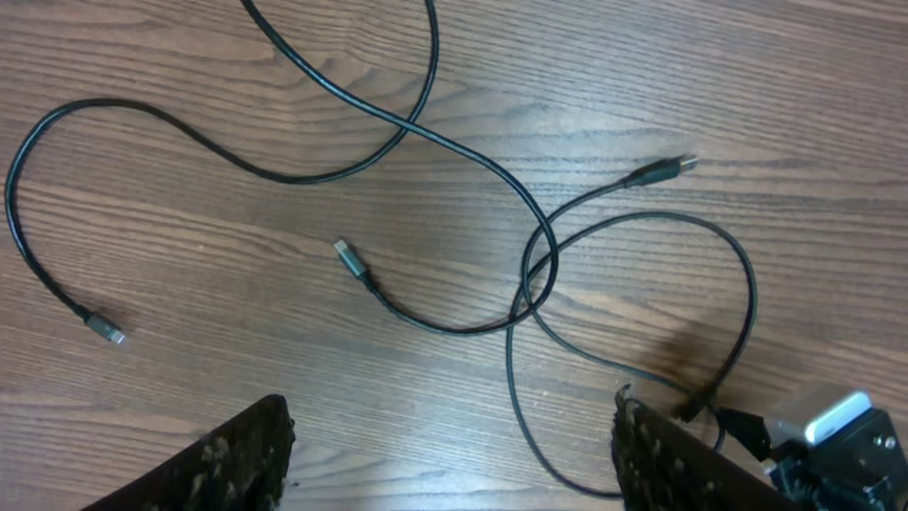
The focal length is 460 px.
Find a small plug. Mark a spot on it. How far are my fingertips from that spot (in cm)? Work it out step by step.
Where the fingertips would meet: at (450, 419), depth ≈ 9.5 cm
Small plug: at (105, 328), depth ≈ 33.5 cm
Forward = object depth − fingertip depth = 33.5 − 9.5 = 24.0 cm
Right of the fingertips ≈ -25.6 cm
Down from the fingertips ≈ 1.9 cm
Straight-line distance = √(forward² + right² + down²) = √(24.0² + (-25.6)² + 1.9²) = 35.1 cm
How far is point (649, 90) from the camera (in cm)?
30.8
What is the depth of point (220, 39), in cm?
30.4
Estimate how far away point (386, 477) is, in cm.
36.1
